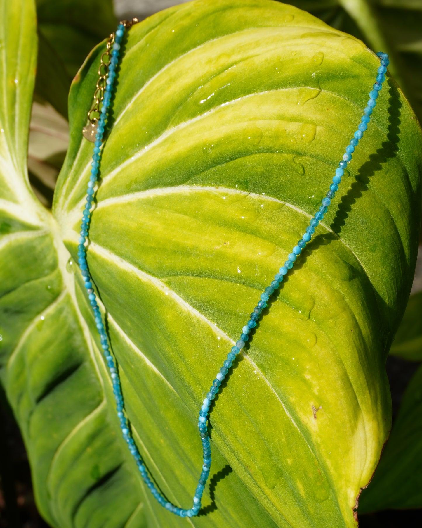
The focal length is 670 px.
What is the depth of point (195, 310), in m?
0.23
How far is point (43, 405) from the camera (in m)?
0.30
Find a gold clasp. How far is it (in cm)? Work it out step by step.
Pixel: (101, 86)
Edge pixels: (86, 139), (122, 20)
Apparent span = √((122 − 86)² + (139 − 20)²) = 124 px
True span ≈ 4.7 cm
Depth = focal length × true span / apparent span = 670 × 4.7 / 124 = 25.4 cm
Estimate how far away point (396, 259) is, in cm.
21.5
